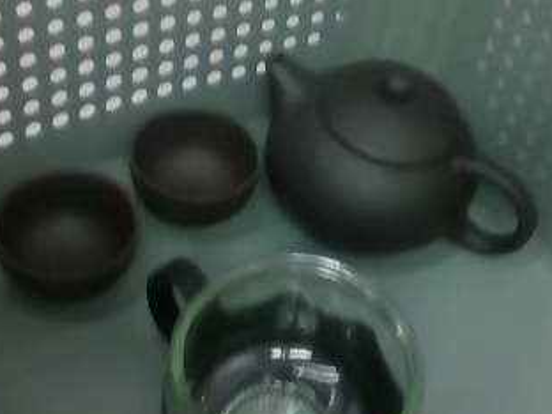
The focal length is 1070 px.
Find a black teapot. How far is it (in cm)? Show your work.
Pixel: (372, 163)
Edge pixels: (400, 249), (404, 67)
Size in the image = √((404 - 400)² + (249 - 67)²) = 182 px
True size ≈ 7.2 cm
Distance from the camera = focal length × true size / size in the image = 1070 × 7.2 / 182 = 42.3 cm
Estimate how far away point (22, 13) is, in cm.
34.7
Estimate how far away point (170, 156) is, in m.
0.41
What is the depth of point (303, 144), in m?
0.41
